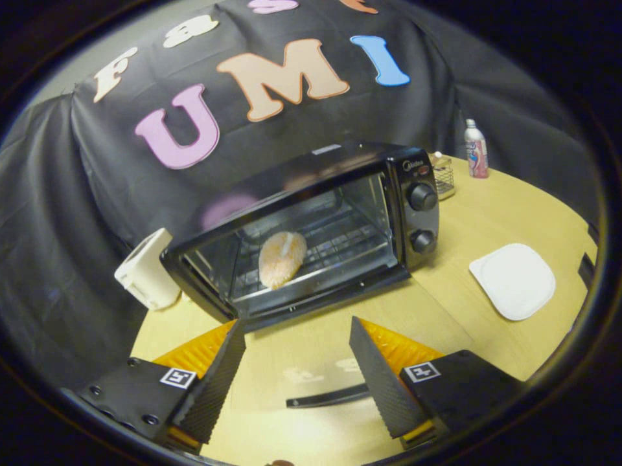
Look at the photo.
From the look of it, pixel column 221, row 332 is 11 cm from the camera.
Pixel column 349, row 311 lies at roughly 26 cm from the camera.
Measured point to point, pixel column 420, row 127 and pixel column 221, row 332 are 86 cm apart.
Taking depth into account, pixel column 413, row 312 and pixel column 349, row 311 are 9 cm apart.
The distance from the camera to pixel column 420, row 127 is 62 cm.
For pixel column 438, row 118 versus pixel column 413, row 312, the deeper object is pixel column 438, row 118.
As the crow flies, pixel column 325, row 324 to pixel column 467, row 188 is 53 cm.
